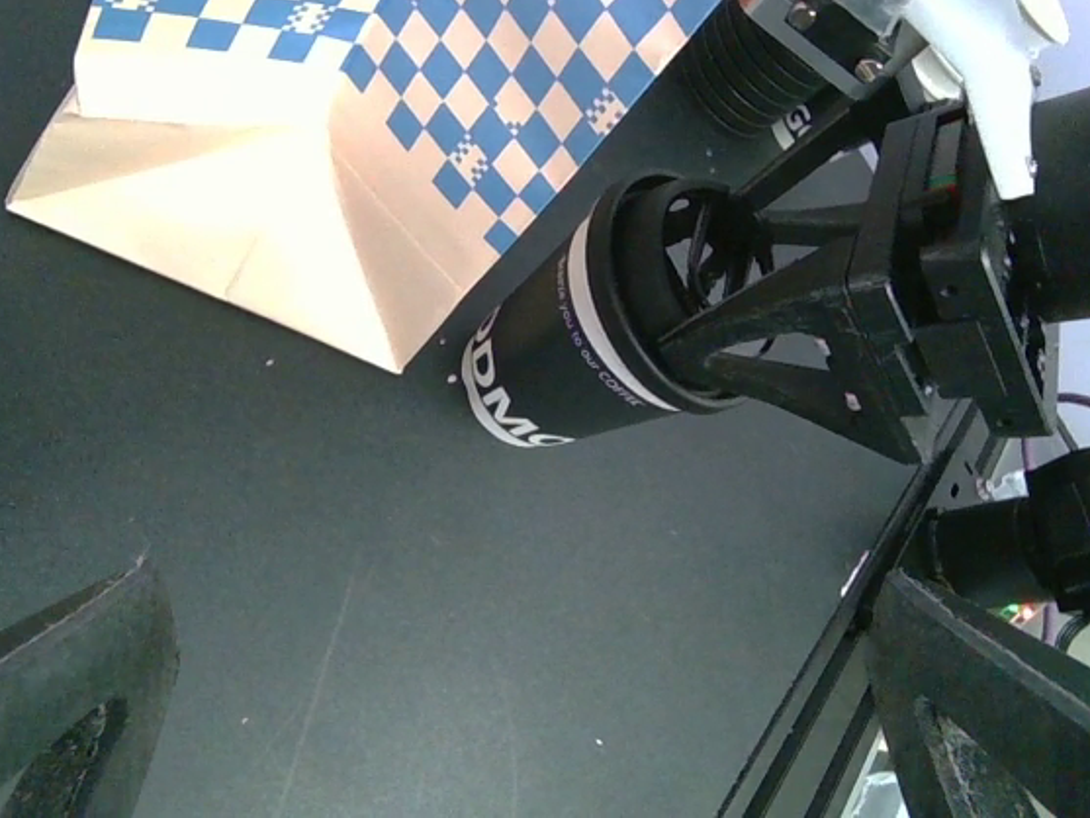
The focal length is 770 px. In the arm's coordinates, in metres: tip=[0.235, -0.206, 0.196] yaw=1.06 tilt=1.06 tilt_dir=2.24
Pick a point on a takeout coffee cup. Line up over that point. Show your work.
Takeout coffee cup: at (566, 359)
Going straight down, the gripper lands at: (178, 698)
Gap right in the image ≈ 0.090 m
Gap up in the image ≈ 0.111 m
Image right, in the arm's axes = (cos(yaw), sin(yaw)) = (cos(1.06), sin(1.06)) = (0.489, 0.872)
Image up, in the arm's axes = (-sin(yaw), cos(yaw)) = (-0.872, 0.489)
Move = gap right * image right + gap up * image up = 0.090 * (0.489, 0.872) + 0.111 * (-0.872, 0.489) = (-0.053, 0.133) m
Goal = tip + move = (0.235, -0.206) + (-0.053, 0.133) = (0.182, -0.073) m
Distance to move = sqrt((-0.053)^2 + 0.133^2) = 0.143 m
Lined up to begin with (within 0.02 m)? 0.143 >= 0.02, so no
